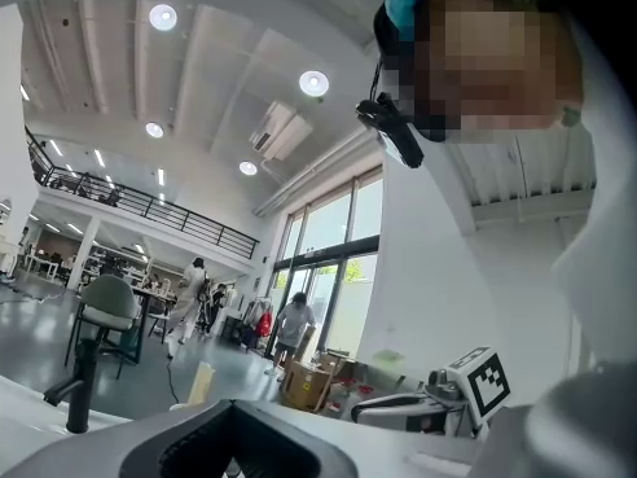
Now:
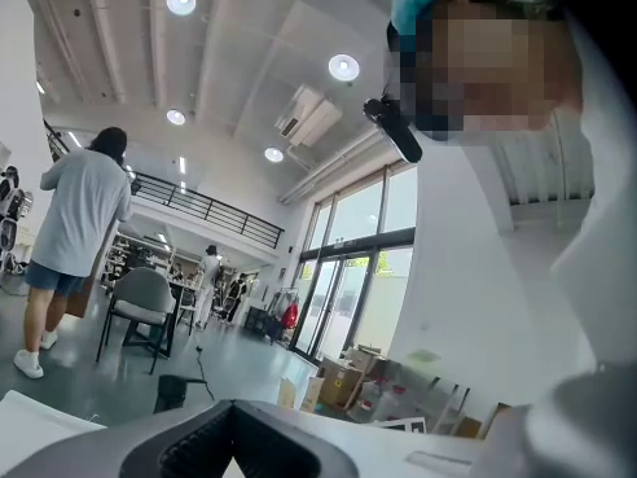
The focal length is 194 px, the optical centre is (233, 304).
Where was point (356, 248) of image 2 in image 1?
[326, 256]
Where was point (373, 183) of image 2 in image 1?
[342, 194]
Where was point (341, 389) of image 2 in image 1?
[309, 392]
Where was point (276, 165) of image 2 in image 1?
[250, 178]
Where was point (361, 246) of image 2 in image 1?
[330, 255]
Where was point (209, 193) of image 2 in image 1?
[186, 205]
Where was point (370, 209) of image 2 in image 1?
[340, 219]
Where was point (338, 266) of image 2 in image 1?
[309, 274]
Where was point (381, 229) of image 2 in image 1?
[348, 238]
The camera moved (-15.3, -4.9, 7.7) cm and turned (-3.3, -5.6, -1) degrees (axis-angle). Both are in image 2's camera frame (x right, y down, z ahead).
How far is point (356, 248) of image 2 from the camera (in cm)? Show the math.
Same point in image 1: (326, 256)
Lens distortion: too large to triangulate
Estimated depth ≈ 351.3 cm
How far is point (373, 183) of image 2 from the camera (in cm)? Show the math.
Same point in image 1: (342, 194)
Lens distortion: too large to triangulate
Estimated depth ≈ 341.8 cm
